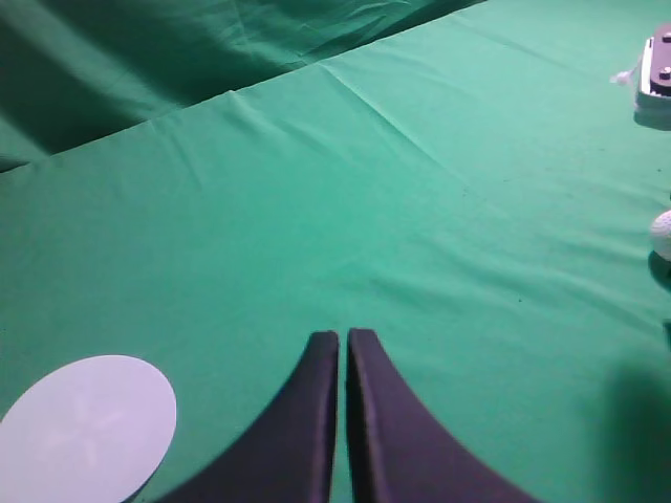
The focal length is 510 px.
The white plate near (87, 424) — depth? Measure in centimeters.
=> About 35.6 centimeters from the camera.
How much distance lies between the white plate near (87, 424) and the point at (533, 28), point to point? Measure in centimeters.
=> The distance is about 70.8 centimeters.
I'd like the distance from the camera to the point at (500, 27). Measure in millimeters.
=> Maybe 737 millimeters.
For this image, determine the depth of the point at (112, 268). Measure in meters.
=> It's roughly 0.477 meters from the lens.
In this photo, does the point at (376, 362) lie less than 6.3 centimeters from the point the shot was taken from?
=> Nope.
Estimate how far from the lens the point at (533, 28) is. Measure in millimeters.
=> 721 millimeters or so.
